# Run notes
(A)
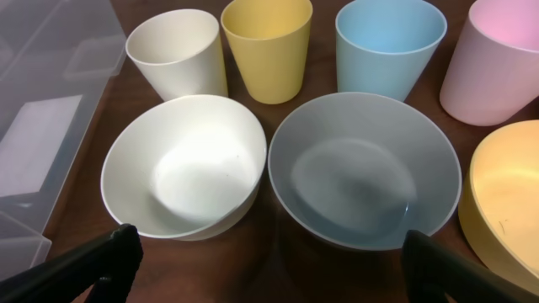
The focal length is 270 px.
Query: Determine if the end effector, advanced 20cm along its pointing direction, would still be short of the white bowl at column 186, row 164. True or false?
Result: false
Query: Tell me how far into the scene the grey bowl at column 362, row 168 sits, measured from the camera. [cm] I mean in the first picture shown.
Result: 22.4cm
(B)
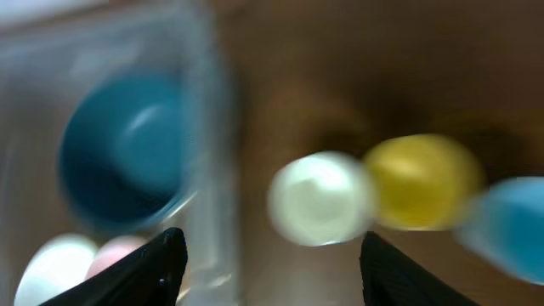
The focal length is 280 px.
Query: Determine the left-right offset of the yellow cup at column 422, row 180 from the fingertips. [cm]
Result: 12.9cm to the right
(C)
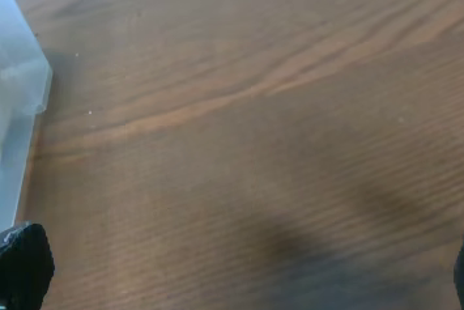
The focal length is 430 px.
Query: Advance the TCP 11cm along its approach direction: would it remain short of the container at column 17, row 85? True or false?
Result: true
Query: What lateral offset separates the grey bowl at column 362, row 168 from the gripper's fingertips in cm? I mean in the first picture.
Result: 7.8cm to the right
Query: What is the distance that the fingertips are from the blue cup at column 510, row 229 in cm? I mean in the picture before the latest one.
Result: 21.7cm
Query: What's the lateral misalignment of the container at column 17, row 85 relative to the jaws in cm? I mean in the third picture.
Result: 19.9cm to the left
